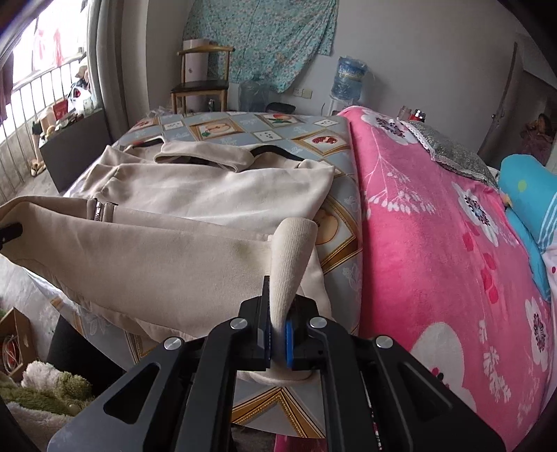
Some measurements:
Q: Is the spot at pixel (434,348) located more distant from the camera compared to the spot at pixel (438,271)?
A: no
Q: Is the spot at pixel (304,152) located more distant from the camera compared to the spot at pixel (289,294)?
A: yes
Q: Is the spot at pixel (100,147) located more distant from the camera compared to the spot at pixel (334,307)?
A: yes
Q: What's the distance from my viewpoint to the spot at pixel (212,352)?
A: 6.1 cm
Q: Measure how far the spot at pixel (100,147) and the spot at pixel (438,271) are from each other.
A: 189.2 cm
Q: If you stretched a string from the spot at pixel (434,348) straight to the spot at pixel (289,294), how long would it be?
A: 21.9 cm
